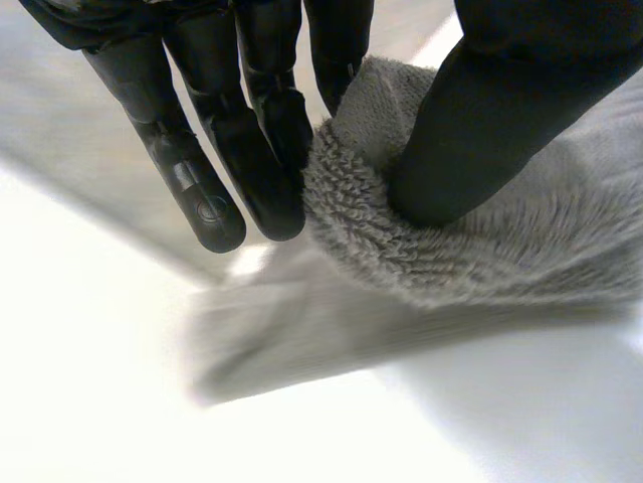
1. How far away does the point at x=165, y=328 sit from the point where this was shot?
43.7 cm
2. how about the point at x=30, y=190, is it farther than 32 cm from the camera
Yes
3. How far would I have to move to get from the point at x=153, y=308 to the point at x=62, y=222 in a straight line?
15.9 cm
